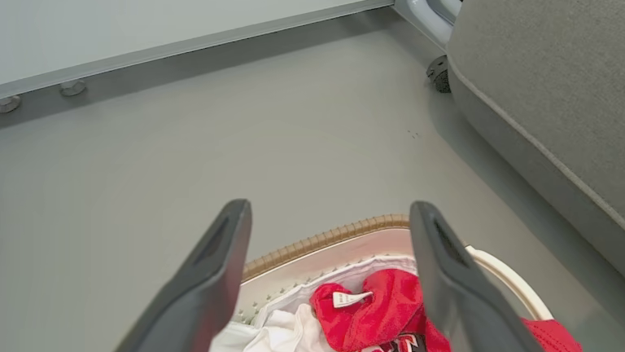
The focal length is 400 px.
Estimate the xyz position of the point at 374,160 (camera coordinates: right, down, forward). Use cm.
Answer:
(9.0, -2.2, 57.0)

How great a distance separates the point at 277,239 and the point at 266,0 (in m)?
0.364

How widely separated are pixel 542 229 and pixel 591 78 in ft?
0.727

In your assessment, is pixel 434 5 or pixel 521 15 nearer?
pixel 521 15

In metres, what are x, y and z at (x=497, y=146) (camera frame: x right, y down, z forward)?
(0.246, -0.040, 0.523)

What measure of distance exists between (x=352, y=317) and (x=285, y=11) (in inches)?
19.86

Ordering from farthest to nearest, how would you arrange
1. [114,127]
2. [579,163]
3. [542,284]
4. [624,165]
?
[114,127] → [542,284] → [579,163] → [624,165]

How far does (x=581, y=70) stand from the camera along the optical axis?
0.372 metres

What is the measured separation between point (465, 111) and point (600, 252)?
23.8 centimetres

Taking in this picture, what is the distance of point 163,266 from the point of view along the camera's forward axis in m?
0.452

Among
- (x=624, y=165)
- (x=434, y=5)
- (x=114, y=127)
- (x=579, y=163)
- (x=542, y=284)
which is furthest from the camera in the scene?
(x=434, y=5)

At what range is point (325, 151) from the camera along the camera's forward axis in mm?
574

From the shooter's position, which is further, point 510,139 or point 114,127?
point 114,127

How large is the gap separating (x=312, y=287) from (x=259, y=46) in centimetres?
51.4

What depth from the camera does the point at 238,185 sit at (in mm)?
528

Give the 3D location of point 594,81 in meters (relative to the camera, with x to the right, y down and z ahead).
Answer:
(0.264, -0.088, 0.364)

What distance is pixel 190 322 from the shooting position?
0.070 m

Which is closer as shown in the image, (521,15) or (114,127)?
(521,15)

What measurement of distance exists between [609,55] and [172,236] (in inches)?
19.17

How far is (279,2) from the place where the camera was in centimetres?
61.7

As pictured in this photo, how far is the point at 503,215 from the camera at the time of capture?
523 millimetres

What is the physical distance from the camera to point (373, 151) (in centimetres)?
58.0

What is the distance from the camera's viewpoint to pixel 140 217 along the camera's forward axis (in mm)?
490
